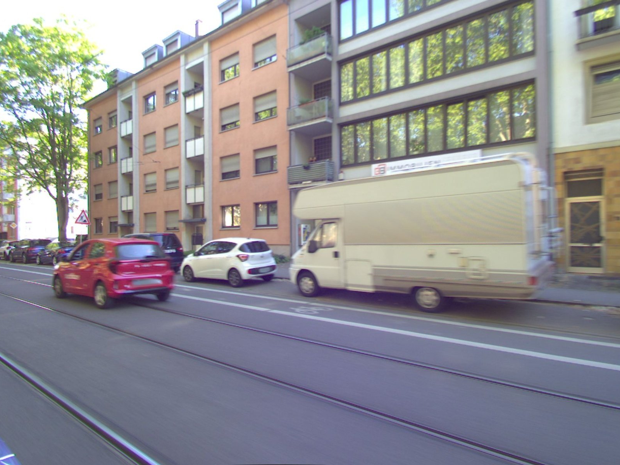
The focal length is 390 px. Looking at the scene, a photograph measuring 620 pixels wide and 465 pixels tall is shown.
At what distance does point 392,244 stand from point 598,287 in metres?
6.44

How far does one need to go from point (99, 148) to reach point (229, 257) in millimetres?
27082

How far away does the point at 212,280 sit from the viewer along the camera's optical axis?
12.5 m

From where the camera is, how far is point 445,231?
25.4ft

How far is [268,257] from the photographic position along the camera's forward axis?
12520 millimetres

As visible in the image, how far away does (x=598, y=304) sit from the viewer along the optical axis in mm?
8273

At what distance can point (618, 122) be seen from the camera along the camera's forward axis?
40.0ft

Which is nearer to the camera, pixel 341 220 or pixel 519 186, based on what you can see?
pixel 519 186

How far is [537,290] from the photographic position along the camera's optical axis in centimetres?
686

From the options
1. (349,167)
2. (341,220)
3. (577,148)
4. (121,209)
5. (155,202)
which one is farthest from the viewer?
(121,209)

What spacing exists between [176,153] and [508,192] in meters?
22.8

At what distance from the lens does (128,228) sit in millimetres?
28252

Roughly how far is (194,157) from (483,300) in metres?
20.5

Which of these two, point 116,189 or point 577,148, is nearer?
point 577,148

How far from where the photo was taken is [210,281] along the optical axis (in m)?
12.6

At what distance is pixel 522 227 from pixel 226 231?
17.7 meters

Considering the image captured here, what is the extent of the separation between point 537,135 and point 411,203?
7.91 meters

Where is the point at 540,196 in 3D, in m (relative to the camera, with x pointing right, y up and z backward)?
(3.89, 0.60, -6.86)

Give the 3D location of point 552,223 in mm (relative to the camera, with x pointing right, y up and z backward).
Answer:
(4336, 150, -7305)

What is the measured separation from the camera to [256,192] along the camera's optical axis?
2099 cm

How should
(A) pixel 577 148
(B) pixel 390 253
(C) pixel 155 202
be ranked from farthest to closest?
(C) pixel 155 202, (A) pixel 577 148, (B) pixel 390 253

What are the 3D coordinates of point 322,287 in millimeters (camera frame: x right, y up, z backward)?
(312, -1353, -9785)

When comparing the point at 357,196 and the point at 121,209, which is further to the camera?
the point at 121,209
